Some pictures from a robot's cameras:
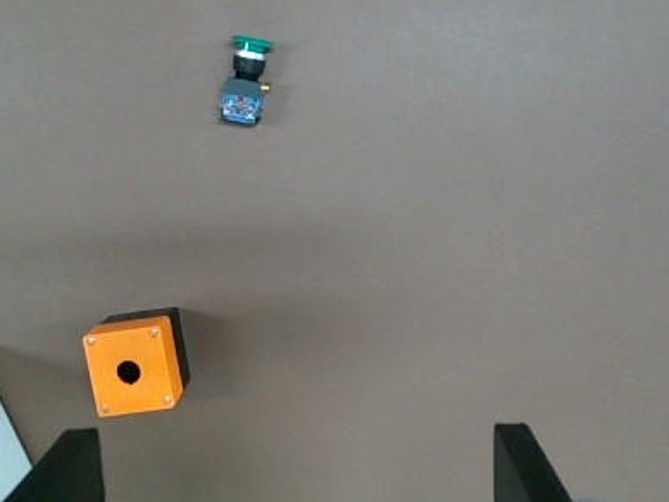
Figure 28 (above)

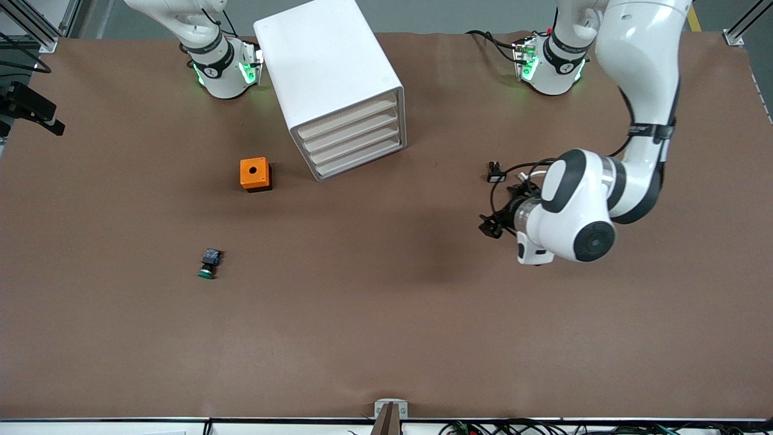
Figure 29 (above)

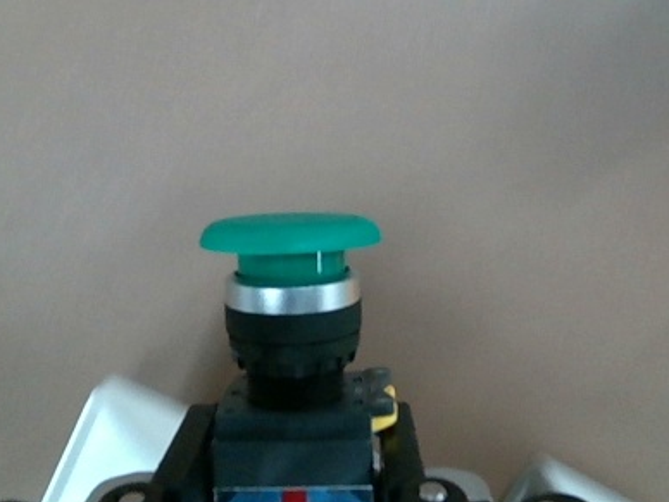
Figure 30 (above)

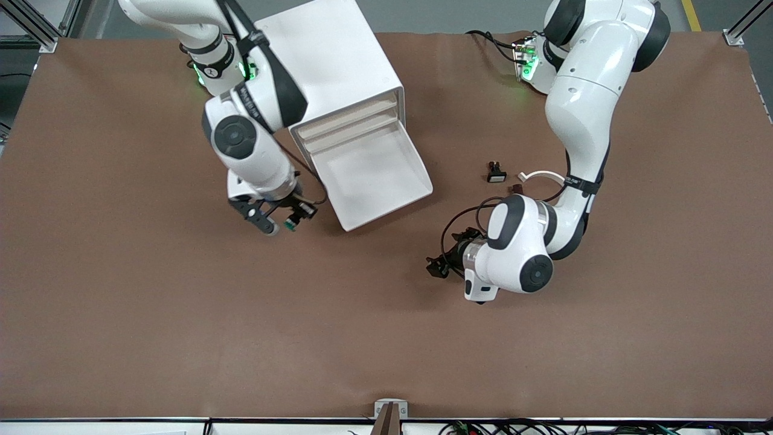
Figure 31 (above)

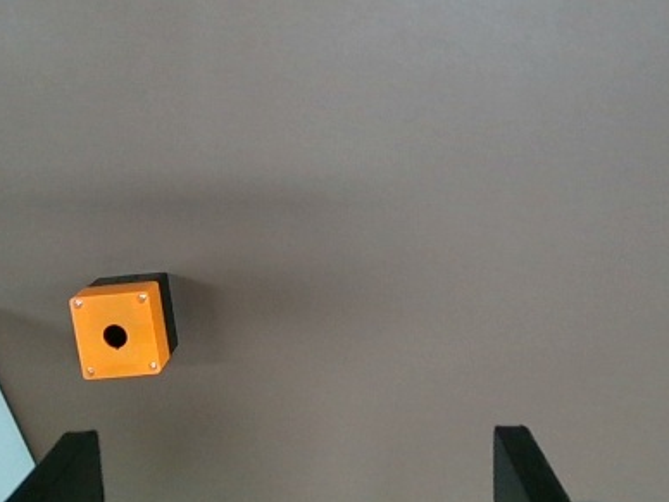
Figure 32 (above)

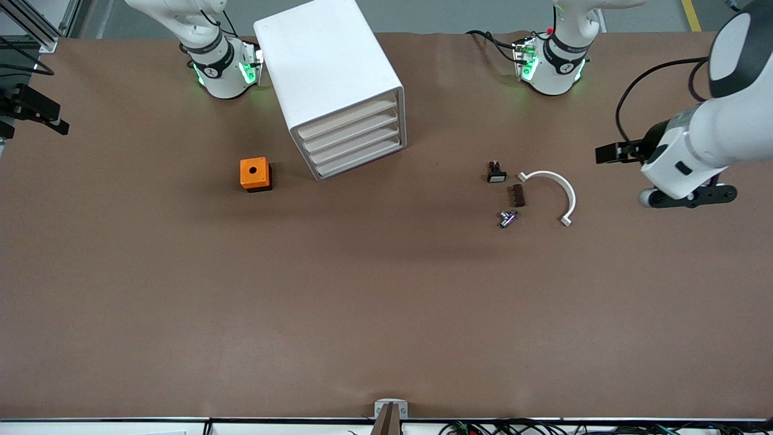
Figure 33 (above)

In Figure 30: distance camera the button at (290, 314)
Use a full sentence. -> The camera depth at the button at (290, 314) is 5.4 inches.
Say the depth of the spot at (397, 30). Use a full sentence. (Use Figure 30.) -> The z-distance from the camera to the spot at (397, 30) is 11.9 inches.
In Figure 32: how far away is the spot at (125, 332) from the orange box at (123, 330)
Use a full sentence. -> The estimated distance from the spot at (125, 332) to the orange box at (123, 330) is 0.6 inches.
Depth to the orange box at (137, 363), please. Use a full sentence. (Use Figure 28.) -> The distance between the lens and the orange box at (137, 363) is 24.1 inches.
